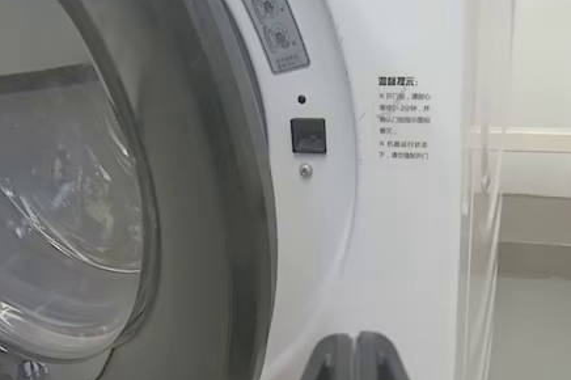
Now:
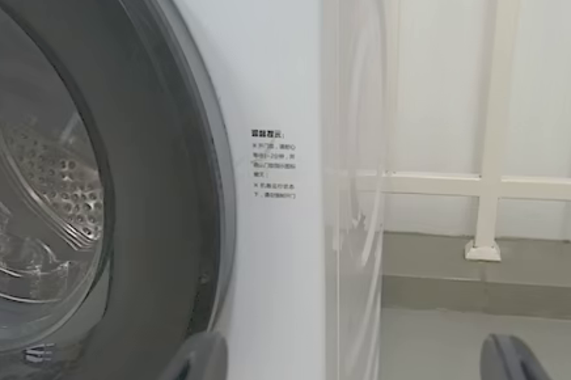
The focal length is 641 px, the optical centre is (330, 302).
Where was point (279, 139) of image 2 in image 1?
[411, 88]
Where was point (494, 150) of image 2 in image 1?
out of view
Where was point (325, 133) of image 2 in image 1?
[467, 79]
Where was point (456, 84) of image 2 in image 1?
out of view
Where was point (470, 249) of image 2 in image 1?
out of view
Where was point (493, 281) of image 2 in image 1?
out of view
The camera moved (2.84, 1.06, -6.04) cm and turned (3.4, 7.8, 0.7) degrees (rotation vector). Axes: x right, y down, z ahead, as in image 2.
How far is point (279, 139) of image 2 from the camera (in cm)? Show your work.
Match in image 1: (411, 88)
Lens distortion: small
Without the rotation = (411, 88) rotated by (-3.4, -7.8, -0.7) degrees = (320, 131)
Shift in x = 320 - 279 = 41 px
Pixels from centre = 320 - 330 = -10 px
Depth = (focal length × move right - pixels from centre × move ahead) / shift = (641 × 2.84 - (-10) × (-6.04)) / 41 = (1820.44 - 60.4) / 41 = 1760.04 / 41 = 42.9 cm
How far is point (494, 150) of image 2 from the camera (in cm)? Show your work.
Match in image 1: out of view, so can't triangulate
Depth by eye ≈ 130.2 cm
